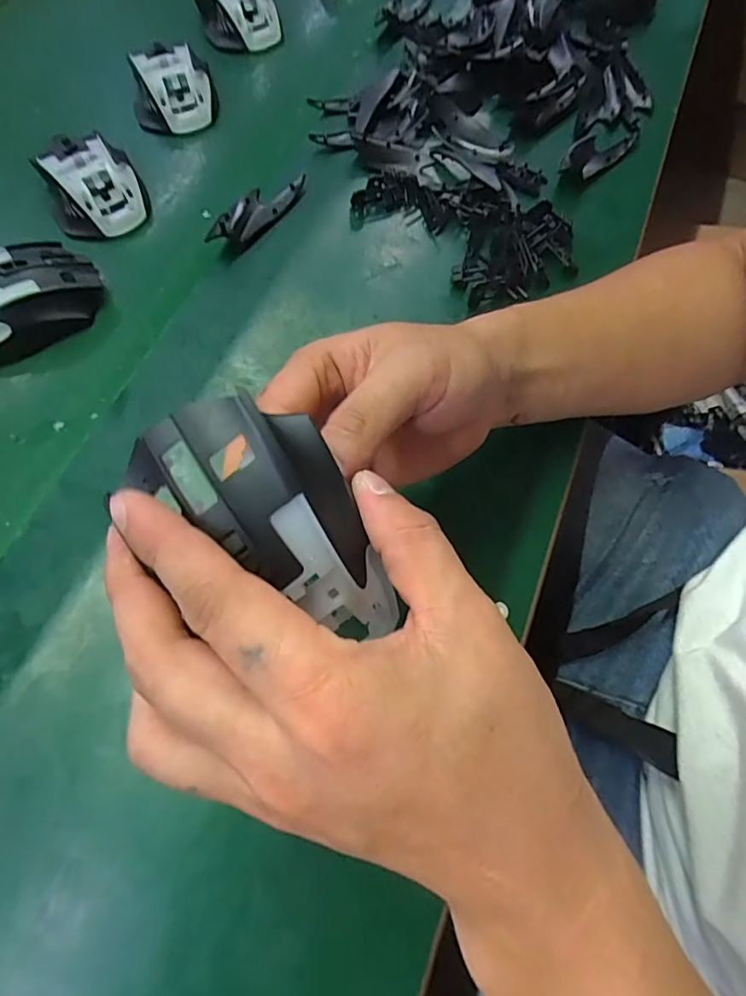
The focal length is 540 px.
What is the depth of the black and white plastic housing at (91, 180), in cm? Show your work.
Edge pixels: (65, 136), (110, 240)
Real size ~ 8.8 cm
Apparent size = sqrt((110 - 65)**2 + (240 - 136)**2) = 113 px
Depth = focal length * real size / apparent size = 540 * 8.8 / 113 = 42.1 cm
